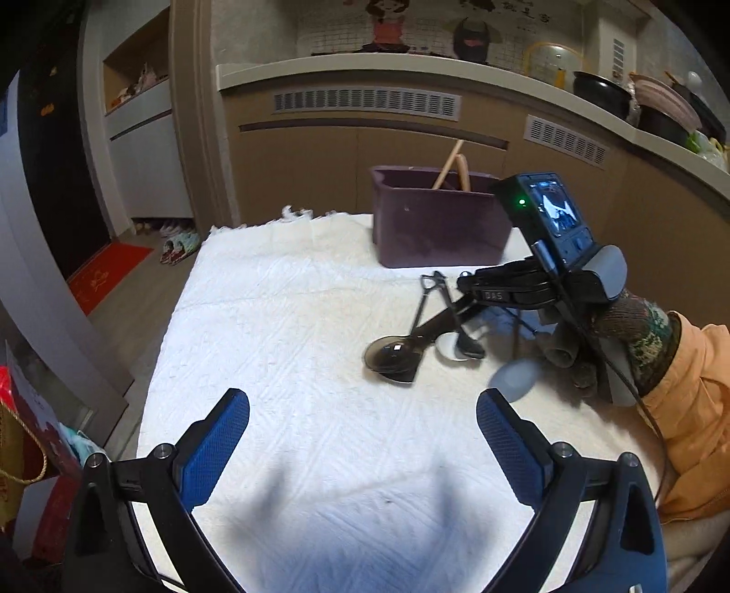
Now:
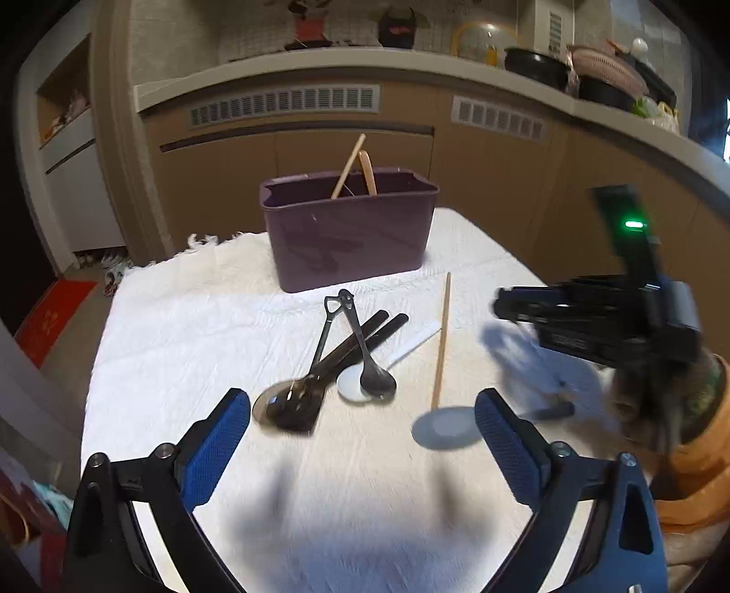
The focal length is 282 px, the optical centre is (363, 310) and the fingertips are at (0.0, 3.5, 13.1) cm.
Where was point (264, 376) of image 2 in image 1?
[367, 333]
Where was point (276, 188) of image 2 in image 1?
[387, 173]
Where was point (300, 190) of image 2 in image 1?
[406, 178]
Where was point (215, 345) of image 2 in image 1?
[318, 303]
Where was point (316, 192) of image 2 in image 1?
[420, 182]
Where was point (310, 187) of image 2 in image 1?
[414, 178]
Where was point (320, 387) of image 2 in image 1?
[419, 346]
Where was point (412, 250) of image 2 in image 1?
[494, 249]
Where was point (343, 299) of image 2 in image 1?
[437, 279]
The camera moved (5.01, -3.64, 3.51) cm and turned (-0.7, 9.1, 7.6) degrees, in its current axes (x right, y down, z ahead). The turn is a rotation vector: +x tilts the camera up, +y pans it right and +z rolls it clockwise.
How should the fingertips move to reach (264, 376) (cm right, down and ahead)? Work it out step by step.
Same point in image 1: (367, 333)
Lens distortion: too large to triangulate
Estimated depth ≈ 22.8 cm
Right of the camera ≈ -8.6 cm
Down from the camera ≈ 5.7 cm
Offset = (right, down, depth) - fingertips = (-8.6, 5.7, 22.8) - (0.0, 3.5, 13.1) = (-8.6, 2.2, 9.7) cm
Between the fingers? no
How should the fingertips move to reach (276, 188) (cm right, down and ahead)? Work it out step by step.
Same point in image 1: (387, 173)
Lens distortion: too large to triangulate
Estimated depth ≈ 28.5 cm
Right of the camera ≈ -9.8 cm
Down from the camera ≈ -13.7 cm
Offset = (right, down, depth) - fingertips = (-9.8, -13.7, 28.5) - (0.0, 3.5, 13.1) = (-9.8, -17.2, 15.4) cm
Between the fingers? no
